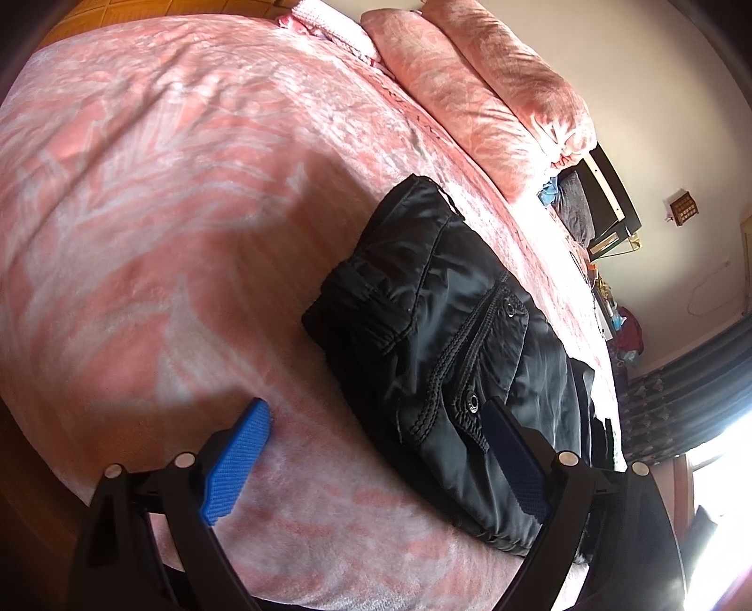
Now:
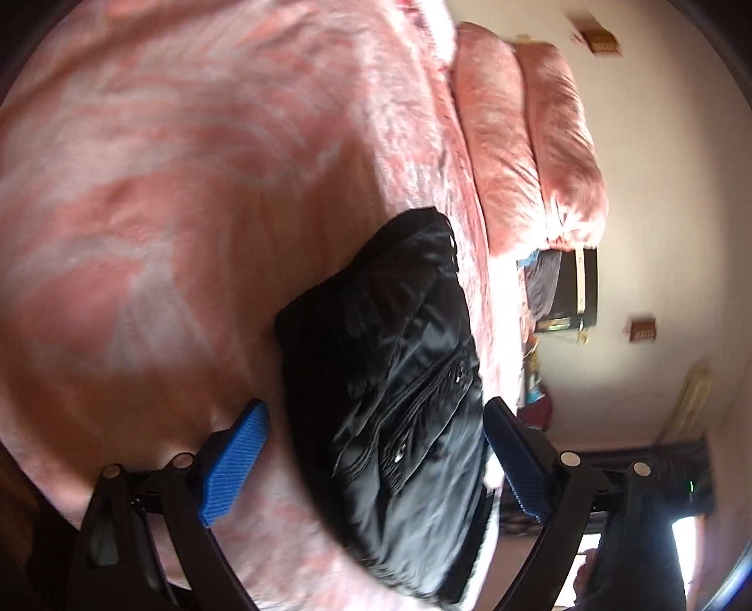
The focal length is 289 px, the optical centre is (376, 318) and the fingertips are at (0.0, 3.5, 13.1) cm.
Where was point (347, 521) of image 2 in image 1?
[440, 491]
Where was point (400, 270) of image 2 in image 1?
[395, 234]
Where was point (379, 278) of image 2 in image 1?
[376, 247]
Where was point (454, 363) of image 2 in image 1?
[498, 301]
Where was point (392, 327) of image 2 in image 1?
[402, 279]
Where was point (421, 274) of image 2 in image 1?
[419, 230]
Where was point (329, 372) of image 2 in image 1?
[355, 339]
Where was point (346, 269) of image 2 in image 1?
[350, 257]
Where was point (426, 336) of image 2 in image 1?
[452, 283]
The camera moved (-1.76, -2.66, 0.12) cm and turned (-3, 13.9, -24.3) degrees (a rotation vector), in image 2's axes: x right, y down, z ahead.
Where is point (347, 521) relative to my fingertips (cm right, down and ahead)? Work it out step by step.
In image 1: (440, 491)
Lens distortion: too large to triangulate
Estimated depth ≈ 11.9 cm
Right of the camera ≈ -1.5 cm
Down from the camera ≈ 10.3 cm
From the fingertips = (right, down, depth) − fingertips = (-1.5, 10.3, 11.9) − (0.0, 3.5, 13.1) = (-1.5, 6.8, -1.2) cm
Would closing now pinch that exact spot? no
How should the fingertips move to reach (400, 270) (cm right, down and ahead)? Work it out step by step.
In image 1: (395, 234)
Lens distortion: small
With the camera's turn undone = (395, 234) rotated by (3, -13.9, 24.3) degrees = (363, 219)
Disparity in y = 219 − 270 = -51 px
Pixels from centre = 219 − 318 = -99 px
Depth = (focal length × move down − pixels from centre × move ahead) / disparity = (289 × (-2.66) − (-99) × 0.12) / (-51) = (-768.74 − (-11.88)) / (-51) = -756.86 / (-51) = 14.8 cm
Right of the camera = (x − centre x) × depth / focal length = (400 − 376) × 14.8 / 289 = 1.2 cm
Down from the camera = (y − centre y) × depth / focal length = (270 − 318) × 14.8 / 289 = -2.5 cm
From the fingertips = (right, down, depth) − fingertips = (1.2, -2.5, 14.8) − (0.0, 3.5, 13.1) = (1.2, -6.0, 1.7) cm
Would closing now pinch that exact spot? no
